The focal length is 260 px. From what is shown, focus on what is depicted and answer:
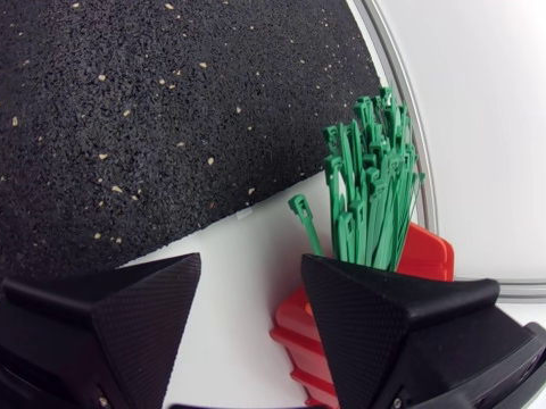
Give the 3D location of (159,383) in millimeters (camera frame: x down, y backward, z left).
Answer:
(68, -73, 41)

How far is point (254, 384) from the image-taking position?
7.90 inches

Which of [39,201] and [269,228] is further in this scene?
[269,228]

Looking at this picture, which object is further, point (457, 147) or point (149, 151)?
point (457, 147)

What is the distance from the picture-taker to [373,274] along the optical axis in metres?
0.075

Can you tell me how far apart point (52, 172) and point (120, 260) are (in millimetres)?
63

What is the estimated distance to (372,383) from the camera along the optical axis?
0.058 meters

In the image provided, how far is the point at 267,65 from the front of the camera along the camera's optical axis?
0.202 meters

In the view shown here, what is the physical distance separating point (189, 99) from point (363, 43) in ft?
1.085

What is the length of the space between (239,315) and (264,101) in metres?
0.174

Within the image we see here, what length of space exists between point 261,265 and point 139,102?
0.152 metres

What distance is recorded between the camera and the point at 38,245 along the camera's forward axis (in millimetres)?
93

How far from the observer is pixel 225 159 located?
174 millimetres

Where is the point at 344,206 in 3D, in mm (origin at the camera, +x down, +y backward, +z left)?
(1, -134, -38)

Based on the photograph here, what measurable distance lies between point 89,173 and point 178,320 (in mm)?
92

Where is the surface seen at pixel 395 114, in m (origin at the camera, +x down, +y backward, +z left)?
(-0.063, -0.162, -0.089)

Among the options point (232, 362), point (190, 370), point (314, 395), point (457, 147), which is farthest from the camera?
point (457, 147)

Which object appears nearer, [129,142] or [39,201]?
[39,201]

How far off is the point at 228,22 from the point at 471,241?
0.593 m

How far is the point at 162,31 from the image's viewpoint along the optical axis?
0.455 ft

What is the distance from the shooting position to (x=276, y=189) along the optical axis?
0.204 m

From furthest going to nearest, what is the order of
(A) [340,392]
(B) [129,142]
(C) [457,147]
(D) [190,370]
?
1. (C) [457,147]
2. (D) [190,370]
3. (B) [129,142]
4. (A) [340,392]

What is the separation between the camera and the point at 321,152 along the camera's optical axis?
24.3 centimetres
